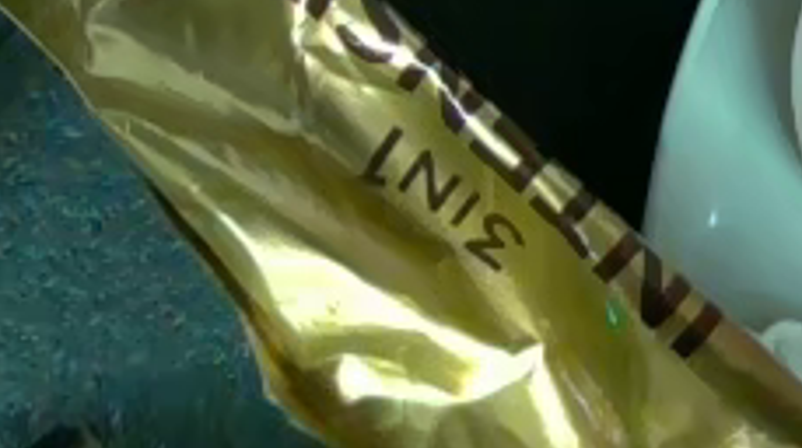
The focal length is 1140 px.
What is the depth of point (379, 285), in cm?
11.1
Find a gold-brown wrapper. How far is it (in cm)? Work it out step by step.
Pixel: (499, 355)
Opposite edges: (290, 412), (546, 158)
Size in the image = √((546 − 290)² + (412 − 158)²) = 361 px
Physical size ≈ 3.6 cm
Distance = focal length × physical size / size in the image = 1140 × 3.6 / 361 = 11.4 cm
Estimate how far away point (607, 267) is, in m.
0.109
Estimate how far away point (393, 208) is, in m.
0.111
